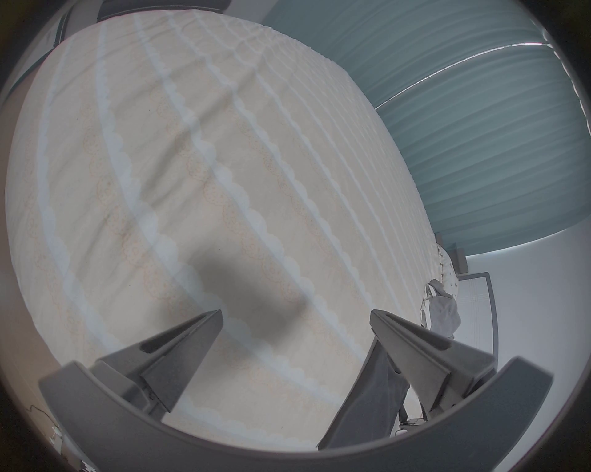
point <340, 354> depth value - 18 centimeters
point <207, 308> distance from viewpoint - 10 centimeters
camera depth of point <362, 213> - 28 centimeters
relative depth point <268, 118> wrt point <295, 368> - 5 centimeters
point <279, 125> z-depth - 20 centimeters
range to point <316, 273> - 18 centimeters
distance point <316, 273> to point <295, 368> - 11 centimeters
